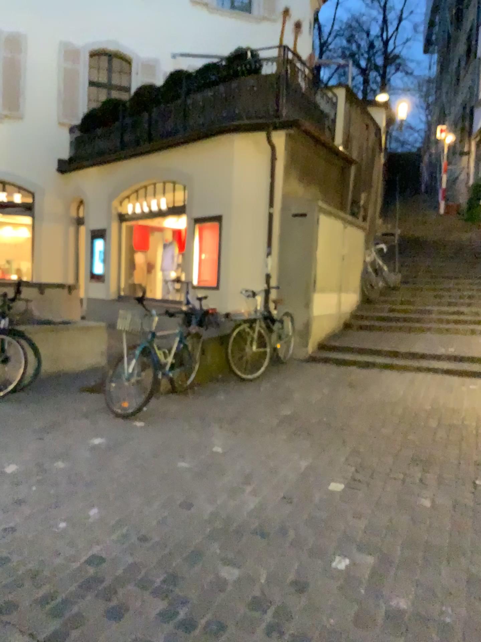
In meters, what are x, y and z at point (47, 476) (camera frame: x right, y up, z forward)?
(-1.21, -1.02, 3.38)

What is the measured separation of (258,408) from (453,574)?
2572 millimetres

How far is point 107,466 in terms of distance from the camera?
11.7 feet

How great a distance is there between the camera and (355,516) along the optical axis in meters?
2.96

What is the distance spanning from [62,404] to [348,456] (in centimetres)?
263

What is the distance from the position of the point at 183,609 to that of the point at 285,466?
157cm

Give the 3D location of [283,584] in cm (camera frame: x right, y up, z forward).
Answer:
(19, -118, 235)

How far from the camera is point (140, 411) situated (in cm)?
469

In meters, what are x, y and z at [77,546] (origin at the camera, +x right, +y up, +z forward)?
(-0.78, -1.12, 2.59)

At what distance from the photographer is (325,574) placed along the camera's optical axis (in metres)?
2.43

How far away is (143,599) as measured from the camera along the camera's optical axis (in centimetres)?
223

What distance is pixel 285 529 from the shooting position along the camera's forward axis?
9.23ft

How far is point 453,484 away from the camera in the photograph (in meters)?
3.41

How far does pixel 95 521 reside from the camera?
9.30 feet

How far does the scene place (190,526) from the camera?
9.25 ft

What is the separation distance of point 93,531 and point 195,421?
1858 mm

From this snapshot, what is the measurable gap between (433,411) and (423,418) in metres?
0.24
